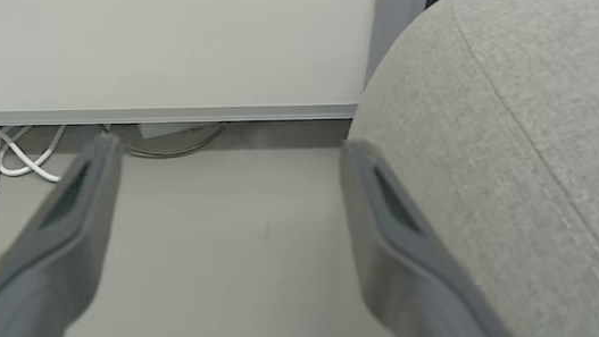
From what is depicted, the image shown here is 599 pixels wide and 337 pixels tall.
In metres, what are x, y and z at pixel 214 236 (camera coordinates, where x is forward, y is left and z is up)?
(0.609, 0.095, -0.074)

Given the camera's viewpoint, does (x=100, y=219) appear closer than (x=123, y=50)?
Yes

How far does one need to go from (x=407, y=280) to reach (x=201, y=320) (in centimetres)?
47.9

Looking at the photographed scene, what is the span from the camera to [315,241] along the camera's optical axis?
0.615m

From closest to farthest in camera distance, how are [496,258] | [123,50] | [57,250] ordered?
[57,250]
[496,258]
[123,50]

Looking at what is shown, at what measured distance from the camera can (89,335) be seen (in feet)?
1.661

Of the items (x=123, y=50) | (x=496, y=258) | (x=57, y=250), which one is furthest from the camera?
(x=123, y=50)

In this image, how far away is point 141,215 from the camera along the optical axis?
2.057ft

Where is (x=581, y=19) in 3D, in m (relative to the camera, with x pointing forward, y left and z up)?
(0.246, -0.119, 0.064)

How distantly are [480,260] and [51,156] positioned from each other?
619mm

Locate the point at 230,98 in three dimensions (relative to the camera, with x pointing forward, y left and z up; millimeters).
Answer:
(653, 84, 83)

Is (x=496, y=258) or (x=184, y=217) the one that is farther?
(x=184, y=217)

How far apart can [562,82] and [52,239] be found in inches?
7.81

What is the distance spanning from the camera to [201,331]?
1.706 ft

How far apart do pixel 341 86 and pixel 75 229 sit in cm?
60.1

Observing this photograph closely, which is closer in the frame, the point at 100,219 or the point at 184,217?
the point at 100,219

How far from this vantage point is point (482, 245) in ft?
0.640

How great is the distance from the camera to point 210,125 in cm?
74.6

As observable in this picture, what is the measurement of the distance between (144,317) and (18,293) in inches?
19.16

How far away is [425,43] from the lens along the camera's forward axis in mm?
295

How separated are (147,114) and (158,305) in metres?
0.234

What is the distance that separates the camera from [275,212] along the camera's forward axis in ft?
2.112

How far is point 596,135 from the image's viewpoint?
192 mm
